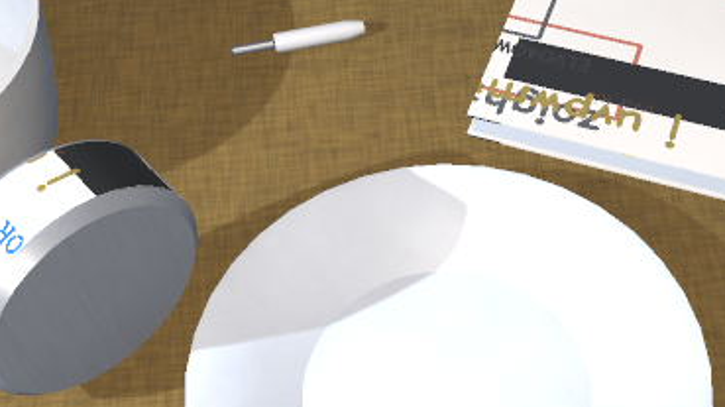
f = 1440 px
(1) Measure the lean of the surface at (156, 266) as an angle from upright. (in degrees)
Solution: 0
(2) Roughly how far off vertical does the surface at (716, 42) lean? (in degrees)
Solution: 90
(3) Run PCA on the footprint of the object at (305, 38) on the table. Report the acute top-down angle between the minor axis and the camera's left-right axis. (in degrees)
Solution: 83
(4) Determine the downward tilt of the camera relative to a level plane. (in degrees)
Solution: 53
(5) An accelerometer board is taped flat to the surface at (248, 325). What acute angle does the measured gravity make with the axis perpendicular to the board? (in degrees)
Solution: 20
